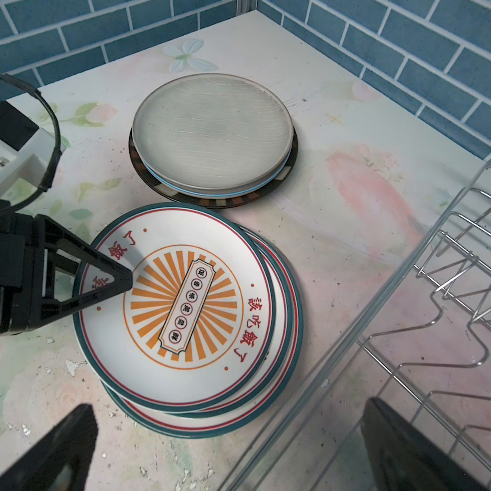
Q: what's the forward distance to the top plate at (x=211, y=130) from the fingertips along the tool axis
Report lengths in m. Roughly is fine. Digits only.
A: 0.34
Q: what's the forward distance to the dish rack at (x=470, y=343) from the fingertips along the tool axis
Report lengths in m. Roughly is fine. Digits only.
A: 0.15
Q: how much do i slide the jaws over and up or down so they're lined up on the top plate at (x=211, y=130)
Report lengths in m. Roughly is fine. Digits only. Use signs: + is right and up.
A: (-0.01, +0.06)
